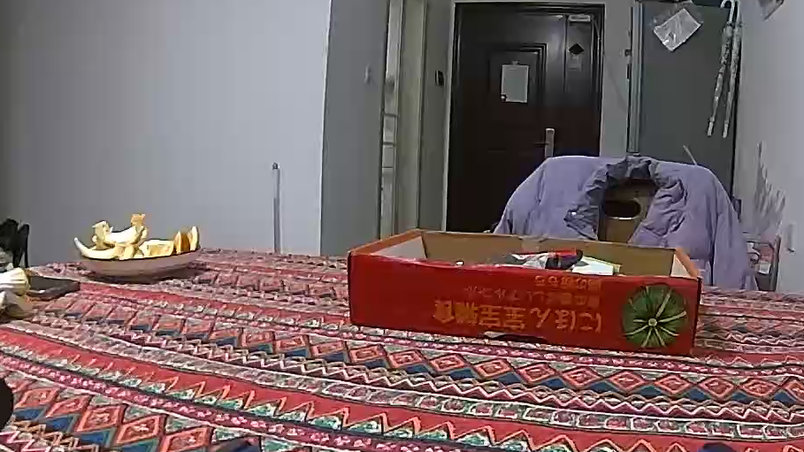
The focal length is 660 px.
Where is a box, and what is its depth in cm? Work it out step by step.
Location: (406, 281)
Endpoints: (347, 271), (698, 304)
Size in the image = √((698 - 347)² + (304 - 271)²) = 353 px
Real size ≈ 32.2 cm
Distance = focal length × real size / size in the image = 660 × 32.2 / 353 = 60.2 cm
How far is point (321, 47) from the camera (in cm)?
294.9
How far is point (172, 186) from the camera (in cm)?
323.8
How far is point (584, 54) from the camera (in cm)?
481.8
